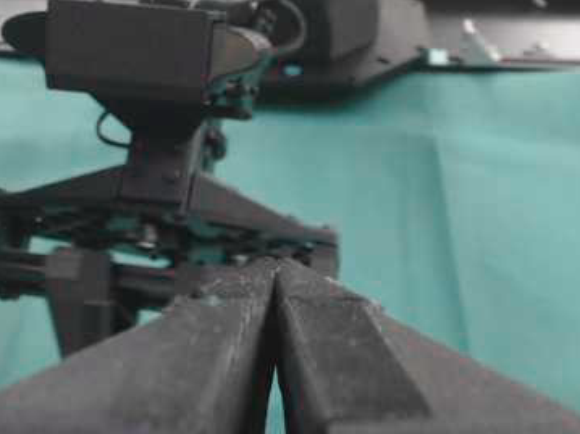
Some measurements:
Input: In terms of distance from the camera, does the point at [249, 250] exceed the point at [551, 386]? Format: JSON
Output: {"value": false}
Input: I want the one farther from the camera, the point at [10, 249] or the point at [566, 229]. Format: JSON
Output: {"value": "point at [566, 229]"}
Input: how far away is the point at [419, 302] from the camera in this shot
Give it in inches. Format: JSON
Output: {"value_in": 21.5}
Input: Find the distance between the point at [428, 199] and the point at [10, 249]. Give it in inches. Format: JSON
Output: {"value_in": 12.5}
Input: distance from camera to the point at [575, 100] (inches)? Format: JSON
Output: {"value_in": 28.1}
